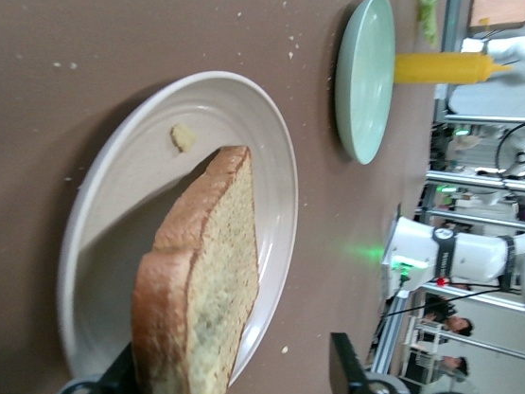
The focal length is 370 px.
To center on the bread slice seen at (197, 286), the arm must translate left.
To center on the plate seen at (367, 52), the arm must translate right.
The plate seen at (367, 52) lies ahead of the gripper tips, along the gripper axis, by thirty-two centimetres.
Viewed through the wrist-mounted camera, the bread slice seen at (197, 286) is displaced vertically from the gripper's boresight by four centimetres up.
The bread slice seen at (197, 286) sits thirteen centimetres from the camera.
